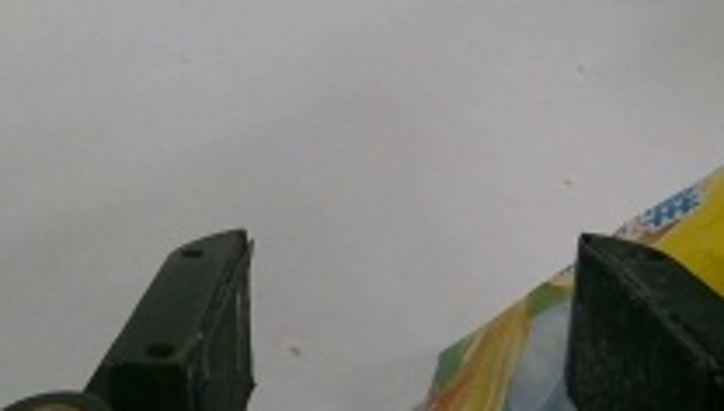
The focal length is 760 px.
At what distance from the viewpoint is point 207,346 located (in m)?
0.081

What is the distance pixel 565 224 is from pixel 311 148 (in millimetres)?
87

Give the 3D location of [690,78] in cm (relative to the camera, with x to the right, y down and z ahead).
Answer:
(13.5, -5.1, 32.2)

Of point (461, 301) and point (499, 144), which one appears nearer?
point (461, 301)

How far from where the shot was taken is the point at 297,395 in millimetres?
181

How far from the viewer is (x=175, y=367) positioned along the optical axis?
72 mm

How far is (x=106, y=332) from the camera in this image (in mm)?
173

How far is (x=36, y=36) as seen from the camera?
213 millimetres

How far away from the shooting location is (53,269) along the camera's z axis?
176 mm

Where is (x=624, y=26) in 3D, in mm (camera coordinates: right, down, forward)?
(108, -73, 325)

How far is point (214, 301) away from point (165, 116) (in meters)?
0.135

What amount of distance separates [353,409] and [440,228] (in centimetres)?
6.7

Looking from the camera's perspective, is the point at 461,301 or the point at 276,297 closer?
the point at 276,297

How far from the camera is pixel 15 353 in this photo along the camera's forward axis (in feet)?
0.531

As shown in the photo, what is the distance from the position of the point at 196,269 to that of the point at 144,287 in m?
0.093

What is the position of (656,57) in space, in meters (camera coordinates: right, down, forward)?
(0.120, -0.060, 0.321)

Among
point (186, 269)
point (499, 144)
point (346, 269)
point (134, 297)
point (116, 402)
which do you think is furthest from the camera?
point (499, 144)

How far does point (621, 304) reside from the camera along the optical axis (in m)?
0.086

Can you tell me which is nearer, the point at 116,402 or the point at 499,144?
the point at 116,402

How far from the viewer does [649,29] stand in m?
0.330

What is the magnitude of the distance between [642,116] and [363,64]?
114 millimetres

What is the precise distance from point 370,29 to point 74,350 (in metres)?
0.151

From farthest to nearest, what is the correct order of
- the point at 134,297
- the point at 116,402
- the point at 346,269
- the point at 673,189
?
1. the point at 673,189
2. the point at 346,269
3. the point at 134,297
4. the point at 116,402
